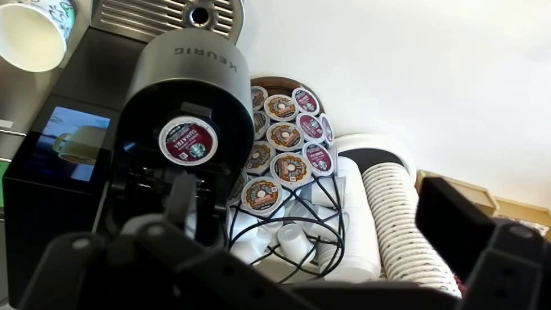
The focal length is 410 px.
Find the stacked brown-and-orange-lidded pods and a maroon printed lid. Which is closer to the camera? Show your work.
Stacked brown-and-orange-lidded pods: pixel (290, 168), depth ≈ 49.7 cm
Maroon printed lid: pixel (188, 140), depth ≈ 34.9 cm
Compare the depths: 34.9 < 49.7
Closer: maroon printed lid
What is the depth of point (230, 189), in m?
0.398
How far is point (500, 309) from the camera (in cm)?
7.9
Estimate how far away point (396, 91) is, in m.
0.665
